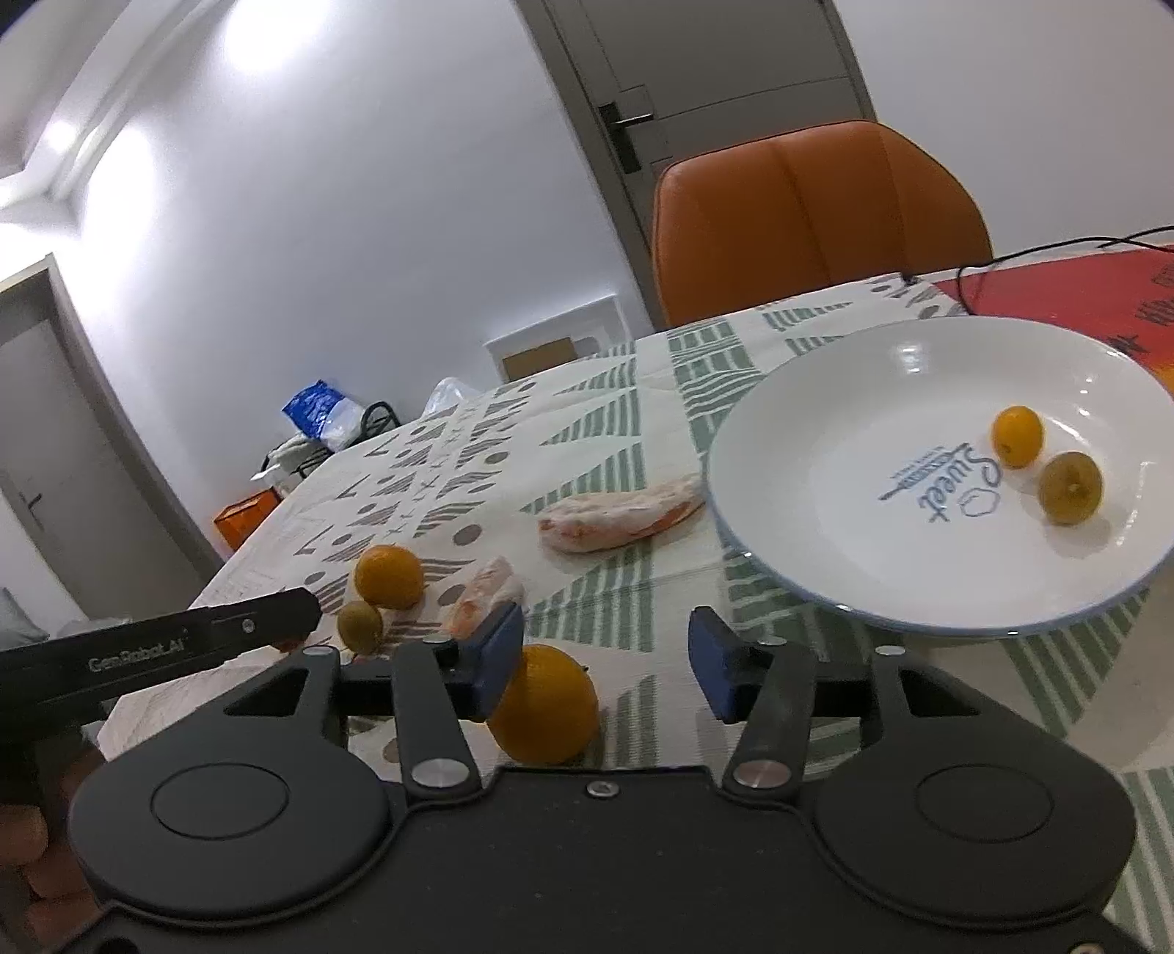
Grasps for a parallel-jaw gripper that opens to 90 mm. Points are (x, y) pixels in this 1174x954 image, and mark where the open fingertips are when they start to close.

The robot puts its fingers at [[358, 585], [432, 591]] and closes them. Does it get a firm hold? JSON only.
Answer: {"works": true}

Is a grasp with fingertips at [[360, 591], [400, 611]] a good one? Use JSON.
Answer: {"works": true}

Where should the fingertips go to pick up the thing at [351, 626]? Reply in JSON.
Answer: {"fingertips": [[324, 644], [437, 555]]}

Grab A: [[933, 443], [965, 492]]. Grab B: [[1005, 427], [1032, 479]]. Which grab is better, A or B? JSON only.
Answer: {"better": "B", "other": "misses"}

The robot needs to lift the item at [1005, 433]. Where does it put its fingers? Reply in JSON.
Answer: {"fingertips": [[946, 444], [1088, 459]]}

